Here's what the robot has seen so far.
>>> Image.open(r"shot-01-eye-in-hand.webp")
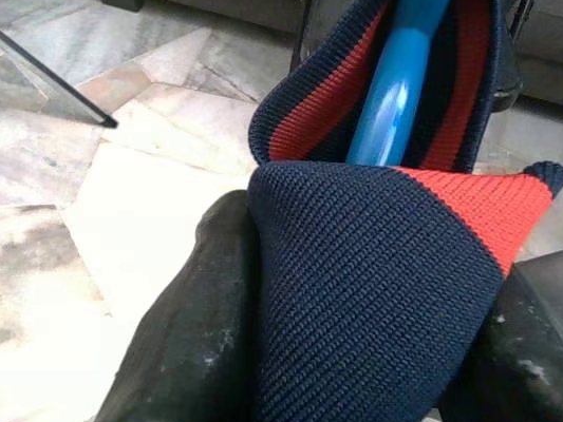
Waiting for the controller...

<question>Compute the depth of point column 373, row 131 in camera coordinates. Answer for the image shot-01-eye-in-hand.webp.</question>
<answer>85 millimetres</answer>
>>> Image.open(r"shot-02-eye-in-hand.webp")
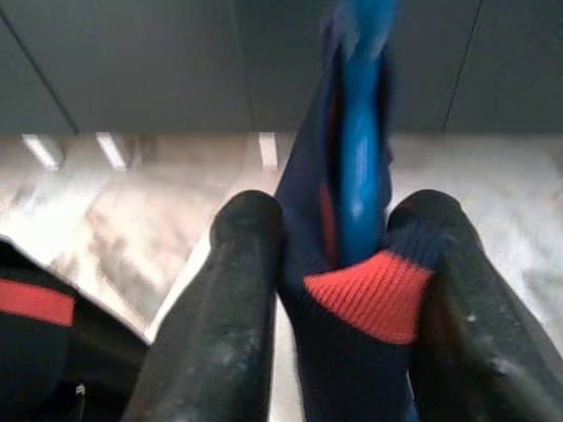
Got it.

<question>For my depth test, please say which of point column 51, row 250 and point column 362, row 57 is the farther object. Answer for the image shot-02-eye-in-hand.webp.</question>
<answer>point column 51, row 250</answer>
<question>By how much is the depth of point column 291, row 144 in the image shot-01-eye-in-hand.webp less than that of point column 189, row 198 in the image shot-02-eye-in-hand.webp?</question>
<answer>933 millimetres</answer>
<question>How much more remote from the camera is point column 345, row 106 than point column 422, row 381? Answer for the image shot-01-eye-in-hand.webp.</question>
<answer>38 millimetres</answer>
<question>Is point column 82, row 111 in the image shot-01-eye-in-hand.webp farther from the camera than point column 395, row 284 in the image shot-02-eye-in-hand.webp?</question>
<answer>yes</answer>
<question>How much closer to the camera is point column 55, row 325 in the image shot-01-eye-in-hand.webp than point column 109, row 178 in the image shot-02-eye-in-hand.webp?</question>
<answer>255 millimetres</answer>
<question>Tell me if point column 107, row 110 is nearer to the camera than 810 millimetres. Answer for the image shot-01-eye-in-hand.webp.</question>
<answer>no</answer>
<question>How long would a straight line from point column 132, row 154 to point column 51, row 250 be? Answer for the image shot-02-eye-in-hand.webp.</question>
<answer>295 millimetres</answer>
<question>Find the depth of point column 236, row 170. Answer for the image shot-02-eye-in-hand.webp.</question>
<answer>1072 millimetres</answer>
